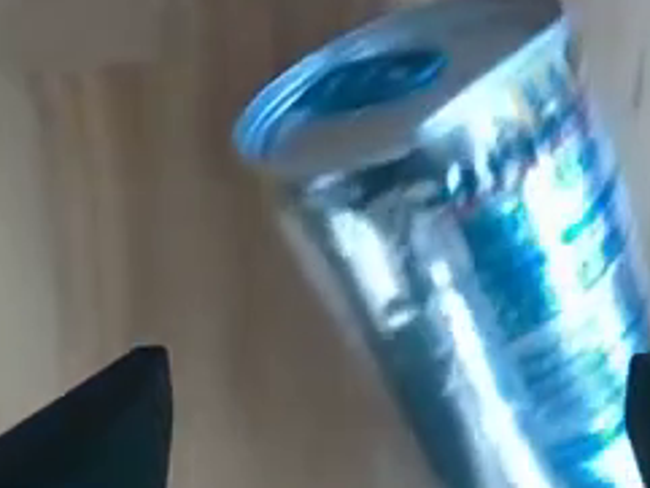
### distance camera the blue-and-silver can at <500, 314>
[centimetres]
About 11.6 centimetres

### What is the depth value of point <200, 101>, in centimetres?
About 15.2 centimetres

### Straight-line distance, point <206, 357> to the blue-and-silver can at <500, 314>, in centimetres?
About 7.6 centimetres

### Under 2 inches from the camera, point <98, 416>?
No

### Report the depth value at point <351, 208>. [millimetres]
About 110 millimetres

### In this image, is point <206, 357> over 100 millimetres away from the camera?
Yes

